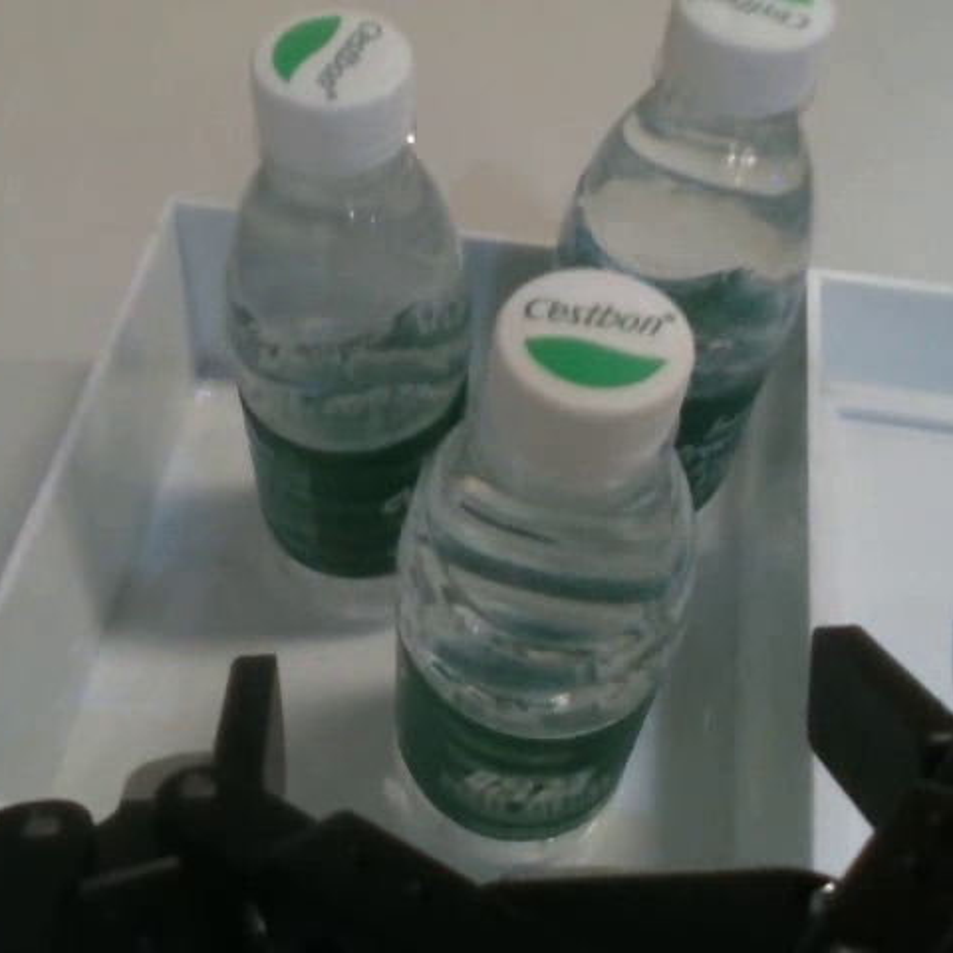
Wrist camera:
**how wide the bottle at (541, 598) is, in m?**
approx. 0.055 meters

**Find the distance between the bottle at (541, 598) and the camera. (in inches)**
approx. 8.5 inches

